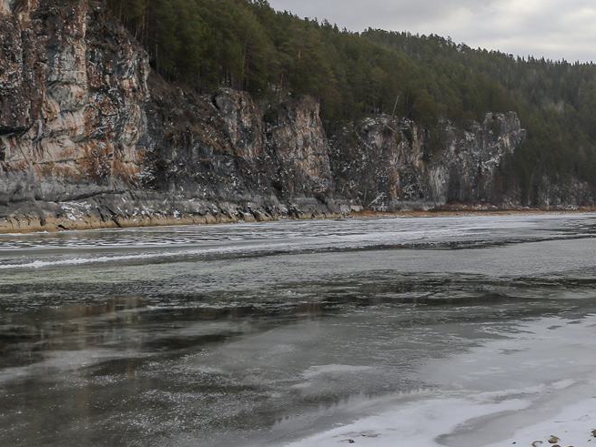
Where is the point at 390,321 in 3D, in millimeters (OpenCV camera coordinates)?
(1888, 1959, 12854)

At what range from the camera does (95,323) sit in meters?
13.6

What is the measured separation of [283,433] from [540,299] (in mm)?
10221

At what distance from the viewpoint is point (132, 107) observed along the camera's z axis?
217 ft

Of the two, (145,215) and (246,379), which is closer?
(246,379)

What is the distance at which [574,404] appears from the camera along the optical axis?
695 centimetres

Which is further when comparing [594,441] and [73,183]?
[73,183]

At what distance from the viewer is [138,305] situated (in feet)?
52.2

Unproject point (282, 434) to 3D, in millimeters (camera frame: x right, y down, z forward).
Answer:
(-120, 2144, 6713)

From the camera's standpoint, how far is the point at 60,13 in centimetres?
5901

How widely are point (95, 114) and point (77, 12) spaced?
8.69 meters

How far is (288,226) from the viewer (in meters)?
66.5

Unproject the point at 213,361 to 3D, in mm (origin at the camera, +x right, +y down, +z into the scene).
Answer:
(-1197, 2075, 10057)

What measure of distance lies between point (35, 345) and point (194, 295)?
20.3 ft

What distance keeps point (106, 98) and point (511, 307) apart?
55.4 metres

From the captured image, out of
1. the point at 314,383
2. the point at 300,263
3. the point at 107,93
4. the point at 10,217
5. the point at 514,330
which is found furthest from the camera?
the point at 107,93

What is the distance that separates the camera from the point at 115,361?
10.2m

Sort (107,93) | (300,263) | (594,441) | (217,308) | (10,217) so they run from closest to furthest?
(594,441), (217,308), (300,263), (10,217), (107,93)

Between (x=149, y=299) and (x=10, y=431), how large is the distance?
9784mm

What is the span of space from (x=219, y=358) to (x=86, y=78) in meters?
55.5

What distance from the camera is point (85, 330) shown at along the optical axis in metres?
12.8

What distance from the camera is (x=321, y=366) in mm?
9518

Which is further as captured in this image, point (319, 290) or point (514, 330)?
point (319, 290)
